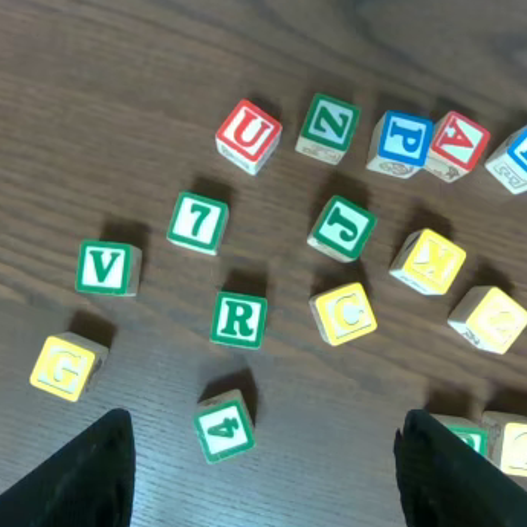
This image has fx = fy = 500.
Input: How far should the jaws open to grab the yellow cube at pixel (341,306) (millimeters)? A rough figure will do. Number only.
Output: 33
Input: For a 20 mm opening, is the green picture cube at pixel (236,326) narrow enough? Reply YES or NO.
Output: NO
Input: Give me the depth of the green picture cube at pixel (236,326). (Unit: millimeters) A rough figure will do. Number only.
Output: 289
